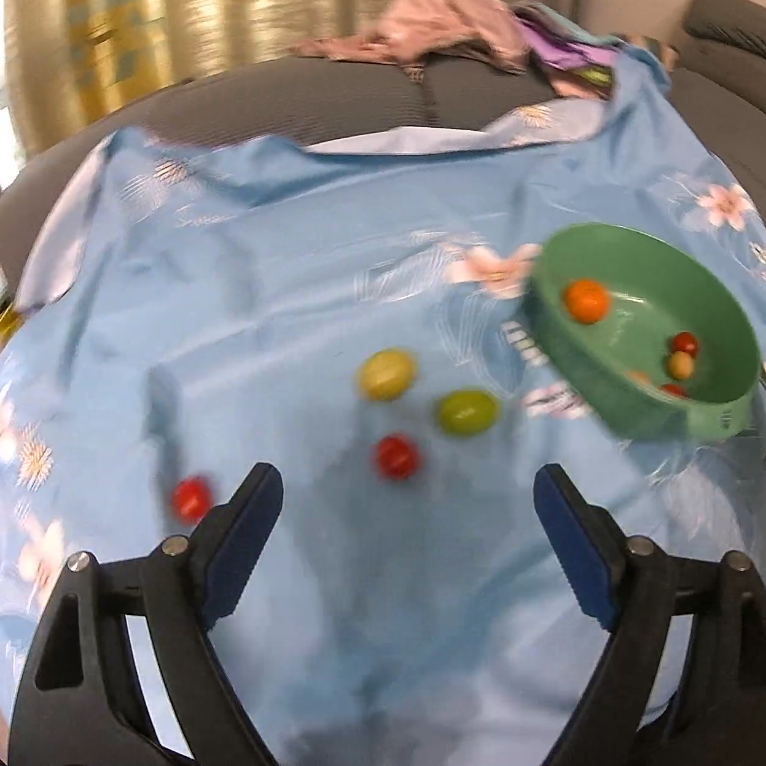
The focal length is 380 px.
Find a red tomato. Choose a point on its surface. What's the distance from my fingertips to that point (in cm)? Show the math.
Where the fingertips would meet: pixel (411, 467), depth ≈ 13.1 cm
Red tomato: pixel (397, 456), depth ≈ 22.4 cm
Ahead = object depth − fingertip depth = 22.4 − 13.1 = 9.3 cm
Right of the fingertips ≈ -0.9 cm
Down from the fingertips ≈ 1.8 cm
Total distance = √(ahead² + right² + down²) = √(9.3² + (-0.9)² + 1.8²) = 9.5 cm
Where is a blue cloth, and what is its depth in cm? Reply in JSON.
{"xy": [301, 226], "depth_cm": 41.7}
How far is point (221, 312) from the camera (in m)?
0.282
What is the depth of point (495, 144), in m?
0.516
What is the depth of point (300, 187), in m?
0.475
